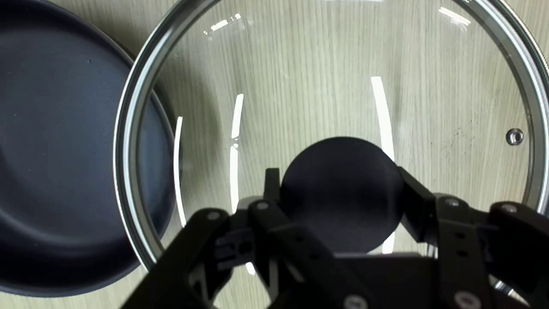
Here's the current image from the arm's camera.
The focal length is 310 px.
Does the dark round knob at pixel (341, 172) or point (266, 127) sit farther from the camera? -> Point (266, 127)
